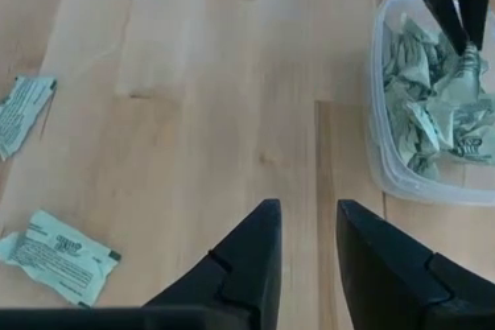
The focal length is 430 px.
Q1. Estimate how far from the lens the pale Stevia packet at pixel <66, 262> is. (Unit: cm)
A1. 22.0 cm

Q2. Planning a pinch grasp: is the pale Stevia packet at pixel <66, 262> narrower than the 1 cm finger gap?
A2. No

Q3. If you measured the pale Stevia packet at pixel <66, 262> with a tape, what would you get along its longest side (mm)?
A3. 51 mm

